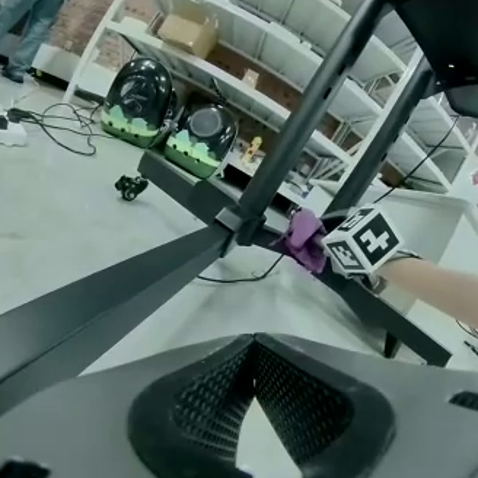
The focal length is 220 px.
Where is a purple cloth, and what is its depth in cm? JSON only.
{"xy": [305, 233], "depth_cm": 41.4}
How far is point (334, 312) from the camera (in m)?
0.56
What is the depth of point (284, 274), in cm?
61.2
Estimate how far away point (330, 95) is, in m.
0.31
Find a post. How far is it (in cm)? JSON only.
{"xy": [300, 124], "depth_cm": 32.7}
